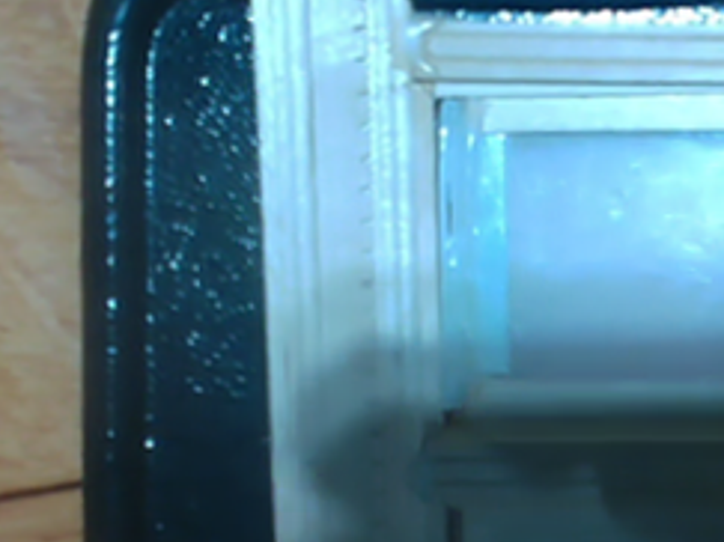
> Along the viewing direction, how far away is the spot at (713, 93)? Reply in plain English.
The spot at (713, 93) has a depth from the camera of 200 millimetres.
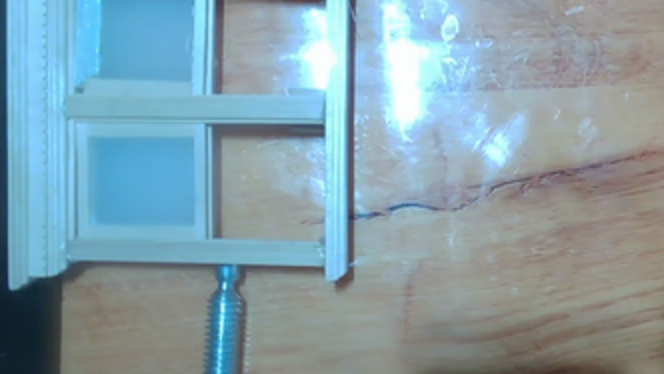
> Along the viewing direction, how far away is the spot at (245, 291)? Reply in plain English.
The spot at (245, 291) has a depth from the camera of 431 millimetres.
